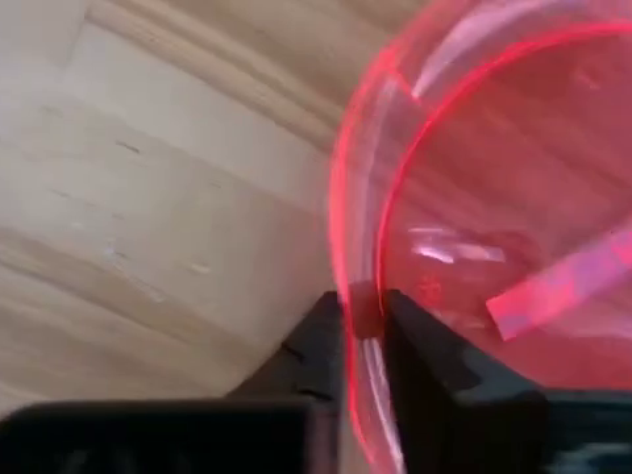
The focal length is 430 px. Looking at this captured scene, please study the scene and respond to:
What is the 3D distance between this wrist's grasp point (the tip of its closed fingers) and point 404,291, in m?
0.014

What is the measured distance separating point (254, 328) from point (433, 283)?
1.68 inches

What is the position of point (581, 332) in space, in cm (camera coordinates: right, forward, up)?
(6.7, 10.6, -2.4)

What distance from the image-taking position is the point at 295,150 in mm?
92

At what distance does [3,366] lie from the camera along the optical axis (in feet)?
0.299

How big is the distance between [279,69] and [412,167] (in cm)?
3.6

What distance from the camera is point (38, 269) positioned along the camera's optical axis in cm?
8.9

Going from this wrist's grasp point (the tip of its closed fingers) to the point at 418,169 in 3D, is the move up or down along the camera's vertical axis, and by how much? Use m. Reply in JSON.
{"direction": "up", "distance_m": 0.034}

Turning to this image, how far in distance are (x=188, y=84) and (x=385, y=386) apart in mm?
79

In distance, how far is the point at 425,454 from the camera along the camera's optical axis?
7.3cm

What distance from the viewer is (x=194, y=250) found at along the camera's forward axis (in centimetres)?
9.3

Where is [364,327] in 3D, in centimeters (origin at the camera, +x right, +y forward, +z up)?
(1.1, 9.7, -2.0)

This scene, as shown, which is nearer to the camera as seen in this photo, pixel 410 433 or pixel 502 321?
pixel 410 433

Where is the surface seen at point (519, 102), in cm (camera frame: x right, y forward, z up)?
(4.6, 9.5, 3.1)

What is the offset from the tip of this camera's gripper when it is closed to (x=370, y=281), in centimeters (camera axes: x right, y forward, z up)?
(0.0, -1.2, 0.9)

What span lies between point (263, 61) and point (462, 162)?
0.049 meters

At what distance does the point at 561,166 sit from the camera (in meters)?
0.099

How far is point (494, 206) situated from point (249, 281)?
0.193 ft

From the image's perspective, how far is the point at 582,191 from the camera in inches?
3.93

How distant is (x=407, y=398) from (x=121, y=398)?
0.063 m

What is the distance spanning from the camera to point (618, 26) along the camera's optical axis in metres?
0.095

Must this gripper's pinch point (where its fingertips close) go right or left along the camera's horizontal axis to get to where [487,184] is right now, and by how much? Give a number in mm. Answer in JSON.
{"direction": "right", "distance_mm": 27}

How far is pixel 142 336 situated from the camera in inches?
3.71
